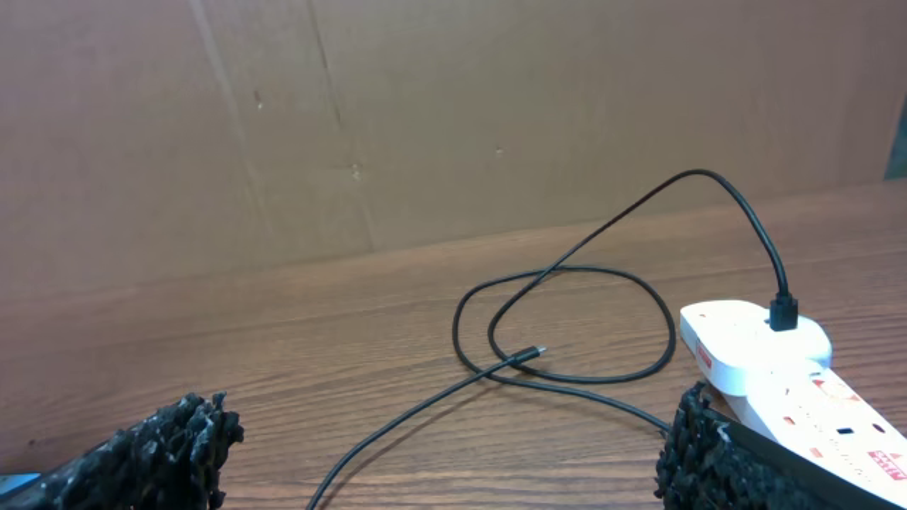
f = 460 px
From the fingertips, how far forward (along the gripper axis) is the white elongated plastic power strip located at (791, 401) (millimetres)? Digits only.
135

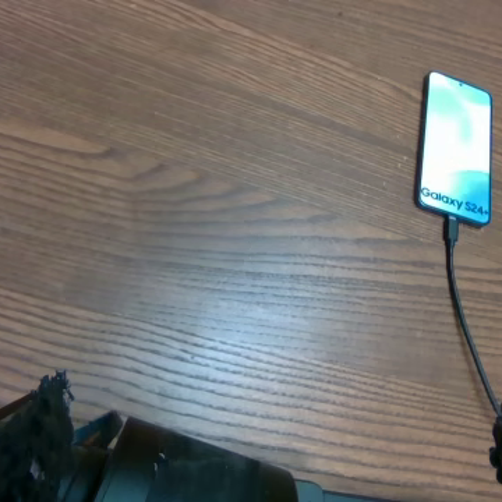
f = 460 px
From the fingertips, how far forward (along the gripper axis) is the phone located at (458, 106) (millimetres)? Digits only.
397

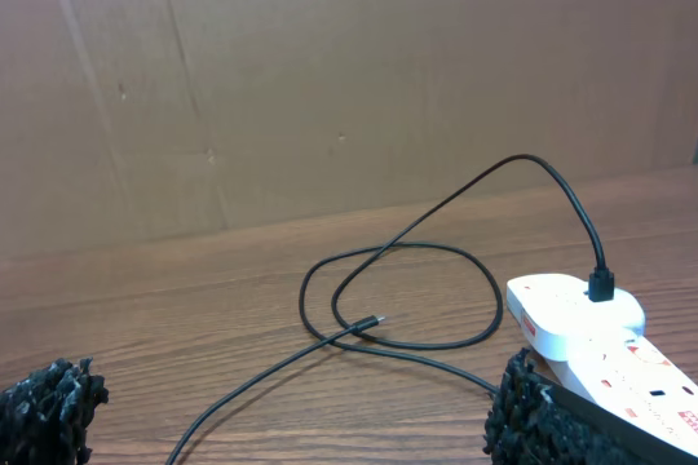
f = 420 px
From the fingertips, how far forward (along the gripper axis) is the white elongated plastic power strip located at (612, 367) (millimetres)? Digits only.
134

